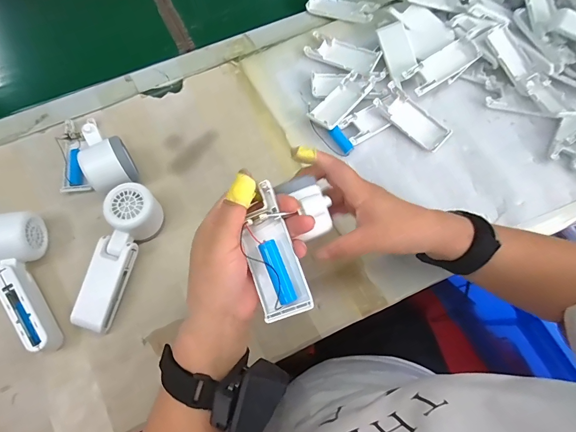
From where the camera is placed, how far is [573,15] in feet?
1.666

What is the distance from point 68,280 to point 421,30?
57.4cm

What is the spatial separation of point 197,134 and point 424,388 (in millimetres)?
387

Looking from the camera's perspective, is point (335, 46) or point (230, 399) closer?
point (230, 399)

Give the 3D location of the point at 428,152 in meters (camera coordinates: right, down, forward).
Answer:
(0.184, -0.083, 0.480)

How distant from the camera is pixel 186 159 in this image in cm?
45.2

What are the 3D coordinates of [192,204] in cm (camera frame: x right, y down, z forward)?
(-12.3, -1.5, 43.3)

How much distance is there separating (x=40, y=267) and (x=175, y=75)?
1.032ft

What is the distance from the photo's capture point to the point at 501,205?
1.539ft

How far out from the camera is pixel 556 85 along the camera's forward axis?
52.2 centimetres

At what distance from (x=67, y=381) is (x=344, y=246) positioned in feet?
1.078

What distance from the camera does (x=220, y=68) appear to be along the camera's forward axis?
0.502m

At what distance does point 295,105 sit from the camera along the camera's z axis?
0.495m

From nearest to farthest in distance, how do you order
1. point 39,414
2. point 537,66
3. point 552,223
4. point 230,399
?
point 230,399 < point 39,414 < point 552,223 < point 537,66

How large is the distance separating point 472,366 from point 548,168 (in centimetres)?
38.6

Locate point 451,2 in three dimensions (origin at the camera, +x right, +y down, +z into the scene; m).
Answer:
(0.229, -0.301, 0.527)

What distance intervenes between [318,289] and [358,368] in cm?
13.8

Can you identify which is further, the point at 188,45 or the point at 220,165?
the point at 188,45

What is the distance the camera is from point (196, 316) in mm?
251

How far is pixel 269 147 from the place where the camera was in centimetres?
46.6

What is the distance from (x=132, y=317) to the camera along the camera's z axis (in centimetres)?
38.0

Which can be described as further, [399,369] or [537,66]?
[537,66]

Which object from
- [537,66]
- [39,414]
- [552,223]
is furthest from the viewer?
[537,66]
